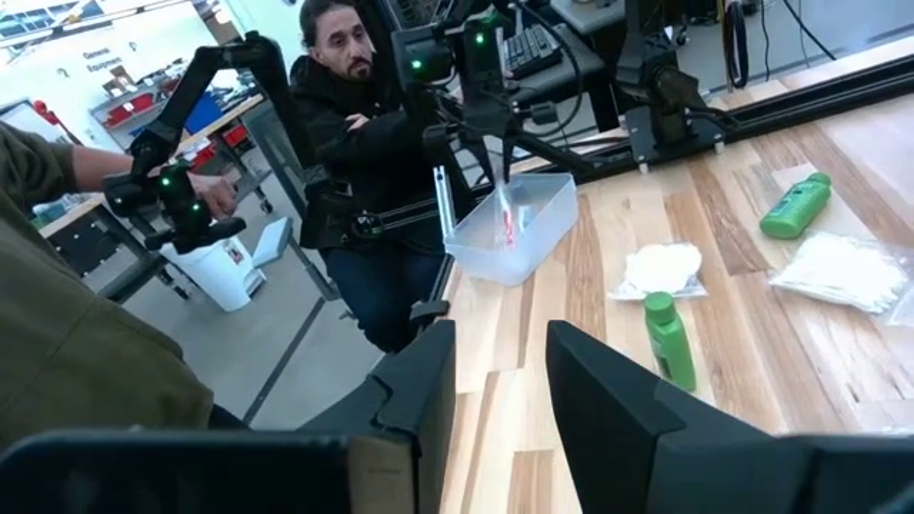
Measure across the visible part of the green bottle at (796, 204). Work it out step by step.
Physical size: about 4.0 cm
Edges: (785, 194), (812, 219)
Size in pixels = sqrt((812 - 785)^2 + (219 - 194)^2) = 37 px
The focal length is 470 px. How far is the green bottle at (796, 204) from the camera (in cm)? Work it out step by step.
Depth = focal length * physical size / size in pixels = 470 * 4.0 / 37 = 50.8 cm
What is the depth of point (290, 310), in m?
2.784
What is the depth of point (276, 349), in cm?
248.7
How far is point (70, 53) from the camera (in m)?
4.038
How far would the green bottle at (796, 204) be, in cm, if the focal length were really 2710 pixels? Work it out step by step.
Depth = focal length * physical size / size in pixels = 2710 * 4.0 / 37 = 293.0 cm
